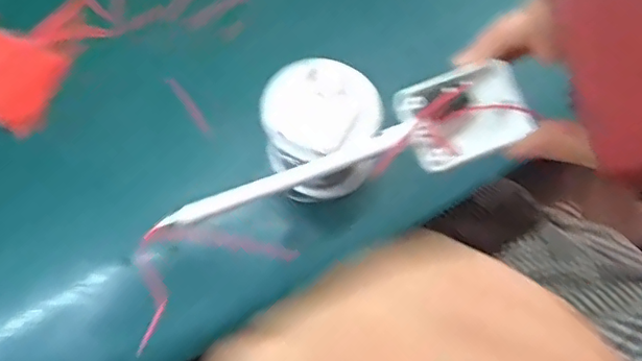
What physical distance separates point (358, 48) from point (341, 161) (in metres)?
0.262

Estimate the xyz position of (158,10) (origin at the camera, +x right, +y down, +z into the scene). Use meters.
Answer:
(-0.129, -0.134, 0.448)

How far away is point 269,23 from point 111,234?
0.693 feet

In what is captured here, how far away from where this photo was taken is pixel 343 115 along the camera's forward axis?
1.139 feet

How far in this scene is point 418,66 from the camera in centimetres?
49.7

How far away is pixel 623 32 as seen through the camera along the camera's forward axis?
17.2 cm

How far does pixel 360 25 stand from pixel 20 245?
1.056ft

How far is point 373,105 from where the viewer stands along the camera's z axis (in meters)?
0.350

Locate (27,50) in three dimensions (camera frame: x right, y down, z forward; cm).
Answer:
(-21.4, -9.5, 41.0)

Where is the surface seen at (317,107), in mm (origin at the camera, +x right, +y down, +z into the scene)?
(-3, -44, 348)

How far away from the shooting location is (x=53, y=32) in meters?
0.428

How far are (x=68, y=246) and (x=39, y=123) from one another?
100 millimetres

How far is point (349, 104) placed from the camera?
1.141ft

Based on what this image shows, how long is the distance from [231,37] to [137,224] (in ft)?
0.550

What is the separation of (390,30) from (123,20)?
218 millimetres

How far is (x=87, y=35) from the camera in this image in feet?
1.416

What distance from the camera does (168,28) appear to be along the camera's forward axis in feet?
1.472

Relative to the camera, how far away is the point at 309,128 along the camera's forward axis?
1.141 ft
